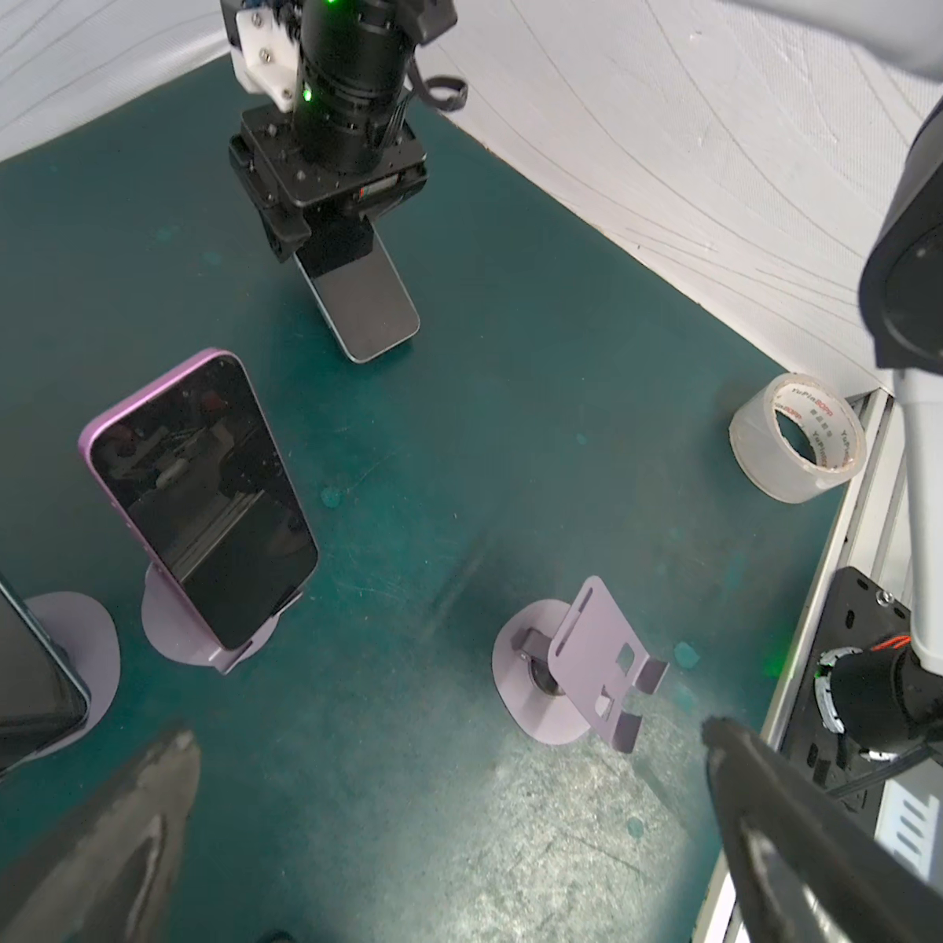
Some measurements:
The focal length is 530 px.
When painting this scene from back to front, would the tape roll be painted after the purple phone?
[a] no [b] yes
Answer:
[a] no
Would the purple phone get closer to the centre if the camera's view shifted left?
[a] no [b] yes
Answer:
[b] yes
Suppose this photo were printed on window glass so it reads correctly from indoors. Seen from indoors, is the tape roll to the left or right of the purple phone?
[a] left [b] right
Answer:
[b] right
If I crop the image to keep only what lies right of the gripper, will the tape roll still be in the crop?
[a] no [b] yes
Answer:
[b] yes
